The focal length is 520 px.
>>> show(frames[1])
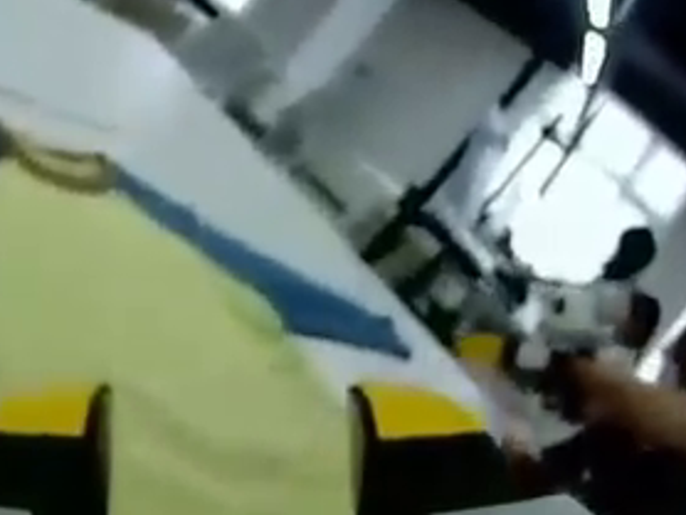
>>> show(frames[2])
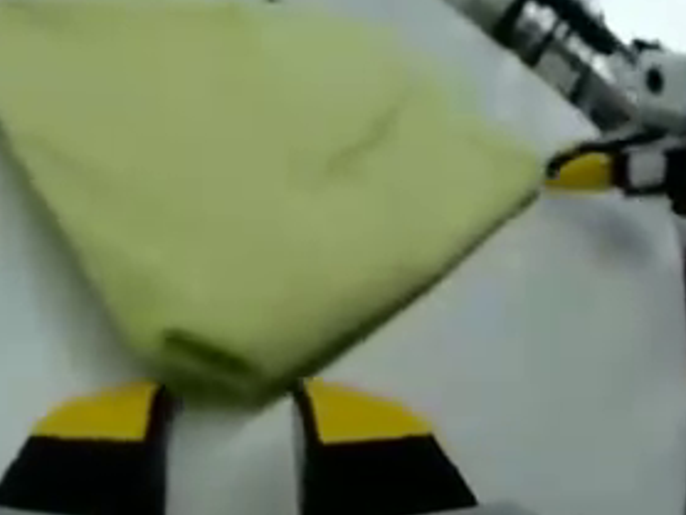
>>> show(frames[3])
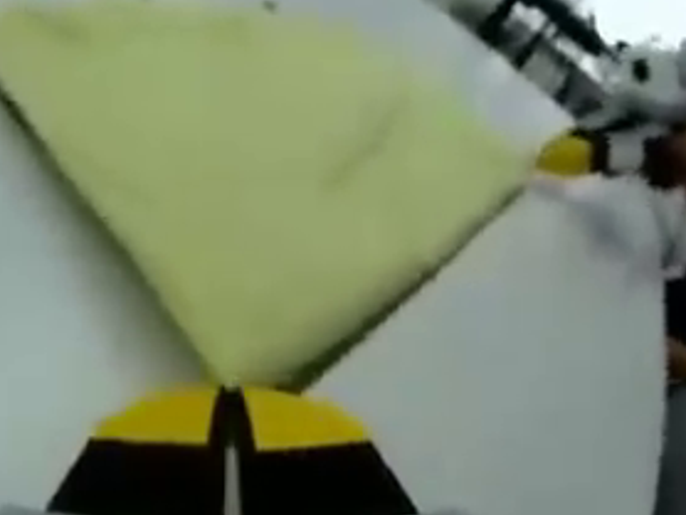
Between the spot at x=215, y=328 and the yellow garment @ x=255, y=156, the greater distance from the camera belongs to the yellow garment @ x=255, y=156.
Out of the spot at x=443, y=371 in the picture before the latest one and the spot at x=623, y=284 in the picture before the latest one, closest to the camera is the spot at x=443, y=371 in the picture before the latest one.
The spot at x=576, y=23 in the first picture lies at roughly 3.95 metres from the camera.
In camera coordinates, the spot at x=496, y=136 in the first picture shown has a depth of 1.11 metres.
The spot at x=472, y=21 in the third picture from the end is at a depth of 4.70 metres.
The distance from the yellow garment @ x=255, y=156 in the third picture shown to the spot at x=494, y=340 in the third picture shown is 0.14 metres.
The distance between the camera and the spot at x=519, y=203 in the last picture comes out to 0.37 metres.
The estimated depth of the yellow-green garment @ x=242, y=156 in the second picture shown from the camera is 0.20 metres.
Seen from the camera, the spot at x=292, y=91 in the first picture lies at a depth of 4.40 metres.
